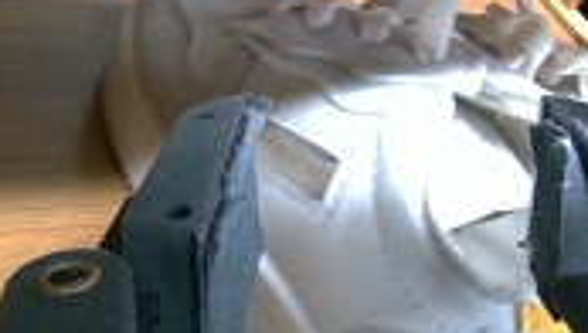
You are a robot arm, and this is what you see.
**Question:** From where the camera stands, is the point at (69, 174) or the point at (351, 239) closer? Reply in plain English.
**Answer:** Should be the point at (351, 239).

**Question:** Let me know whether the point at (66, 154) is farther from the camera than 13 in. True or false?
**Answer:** false

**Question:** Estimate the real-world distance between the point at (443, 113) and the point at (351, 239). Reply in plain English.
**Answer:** 1.4 in

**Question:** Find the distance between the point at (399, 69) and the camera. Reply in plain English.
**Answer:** The point at (399, 69) sits about 6.0 in away.

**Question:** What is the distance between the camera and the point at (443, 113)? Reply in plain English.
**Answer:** 6.0 in, roughly.

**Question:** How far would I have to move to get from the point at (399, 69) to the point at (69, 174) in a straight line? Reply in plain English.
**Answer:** I get 3.1 in.

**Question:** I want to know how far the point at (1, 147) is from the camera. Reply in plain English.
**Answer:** Close to 6.6 in.

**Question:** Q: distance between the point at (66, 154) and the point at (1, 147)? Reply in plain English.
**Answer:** Best guess: 0.6 in.

